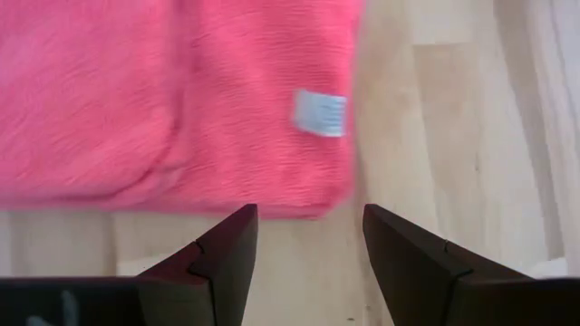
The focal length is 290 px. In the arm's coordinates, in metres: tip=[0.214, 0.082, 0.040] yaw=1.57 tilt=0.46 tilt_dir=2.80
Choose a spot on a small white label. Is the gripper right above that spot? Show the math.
Small white label: pixel (319, 114)
Where the gripper would land: (292, 205)
Gap right in the picture ≈ 0.013 m
Gap up in the picture ≈ 0.047 m
Picture right, in the arm's axes = (cos(yaw), sin(yaw)) = (cos(1.57), sin(1.57)) = (0.001, 1.000)
Picture up, in the arm's axes = (-sin(yaw), cos(yaw)) = (-1.000, 0.001)
Move = gap right × picture right + gap up × picture up = 0.013 × (0.001, 1.000) + 0.047 × (-1.000, 0.001) = (-0.047, 0.013) m
New position = tip + move = (0.214, 0.082) + (-0.047, 0.013) = (0.167, 0.095) m
Length of the move = √((-0.047)² + 0.013²) = 0.049 m
Lined up (within 0.02 m)? 0.049 ≥ 0.02, so no
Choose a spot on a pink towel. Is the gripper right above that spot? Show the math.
Pink towel: pixel (151, 85)
Where the gripper would land: (292, 205)
Gap right in the picture ≈ -0.070 m
Gap up in the picture ≈ 0.058 m
Picture right, in the arm's axes = (cos(yaw), sin(yaw)) = (cos(1.57), sin(1.57)) = (0.001, 1.000)
Picture up, in the arm's axes = (-sin(yaw), cos(yaw)) = (-1.000, 0.001)
Move = gap right × picture right + gap up × picture up = -0.070 × (0.001, 1.000) + 0.058 × (-1.000, 0.001) = (-0.058, -0.070) m
New position = tip + move = (0.214, 0.082) + (-0.058, -0.070) = (0.156, 0.012) m
Length of the move = √((-0.058)² + (-0.070)²) = 0.091 m
Lined up (within 0.02 m)? 0.091 ≥ 0.02, so no
